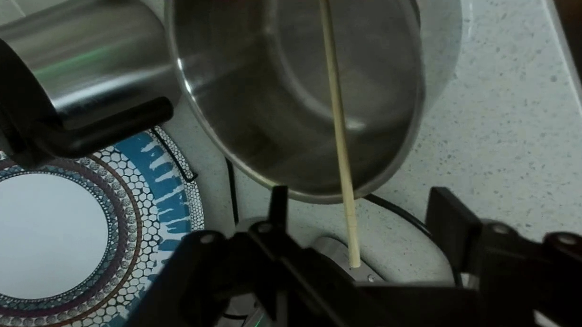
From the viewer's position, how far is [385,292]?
95 mm

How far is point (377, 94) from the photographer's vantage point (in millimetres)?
280

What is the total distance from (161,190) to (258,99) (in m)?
0.295

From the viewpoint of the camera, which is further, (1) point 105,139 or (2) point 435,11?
(1) point 105,139

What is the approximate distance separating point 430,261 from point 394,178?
0.096m

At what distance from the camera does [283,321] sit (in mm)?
104

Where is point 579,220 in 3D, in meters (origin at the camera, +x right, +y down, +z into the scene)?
(0.208, 0.041, 0.249)

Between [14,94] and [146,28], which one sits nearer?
[14,94]

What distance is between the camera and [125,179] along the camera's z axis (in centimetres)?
50.2

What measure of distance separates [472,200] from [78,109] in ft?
1.188

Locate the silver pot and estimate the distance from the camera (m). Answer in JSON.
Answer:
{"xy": [243, 113], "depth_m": 0.277}

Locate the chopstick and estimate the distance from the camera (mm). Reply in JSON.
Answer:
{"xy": [339, 122], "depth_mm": 214}

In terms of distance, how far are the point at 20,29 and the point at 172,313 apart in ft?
1.222

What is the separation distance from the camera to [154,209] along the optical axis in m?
0.514

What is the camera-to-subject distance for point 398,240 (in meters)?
0.354

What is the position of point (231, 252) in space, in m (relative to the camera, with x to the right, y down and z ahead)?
(-0.020, 0.029, 0.115)

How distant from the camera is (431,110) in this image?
0.269 metres

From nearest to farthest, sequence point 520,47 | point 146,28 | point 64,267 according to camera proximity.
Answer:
point 520,47, point 146,28, point 64,267

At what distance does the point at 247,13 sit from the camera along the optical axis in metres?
0.275
